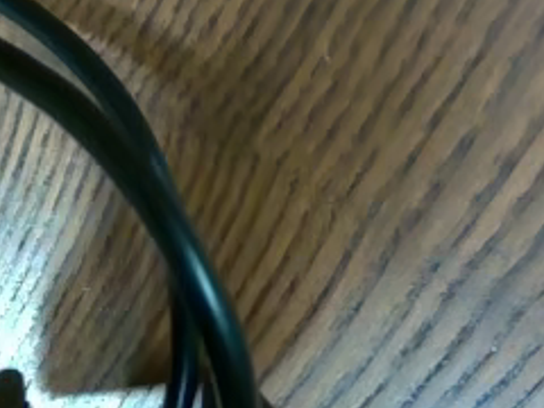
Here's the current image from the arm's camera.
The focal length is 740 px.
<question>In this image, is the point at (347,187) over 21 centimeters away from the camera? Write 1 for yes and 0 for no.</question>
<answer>0</answer>
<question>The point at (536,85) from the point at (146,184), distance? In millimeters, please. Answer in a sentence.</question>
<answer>Taking depth into account, the point at (536,85) and the point at (146,184) are 43 millimeters apart.</answer>
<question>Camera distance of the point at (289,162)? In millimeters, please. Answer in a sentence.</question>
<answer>From where the picture was taken, the point at (289,162) is about 89 millimeters away.</answer>
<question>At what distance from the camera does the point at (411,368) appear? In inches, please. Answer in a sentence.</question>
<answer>The point at (411,368) lies at roughly 3.9 inches from the camera.</answer>
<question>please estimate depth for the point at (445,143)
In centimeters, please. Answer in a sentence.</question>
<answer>Along the camera's viewing axis, the point at (445,143) is 8.8 centimeters out.</answer>
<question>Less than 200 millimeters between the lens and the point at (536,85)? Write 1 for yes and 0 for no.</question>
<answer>1</answer>
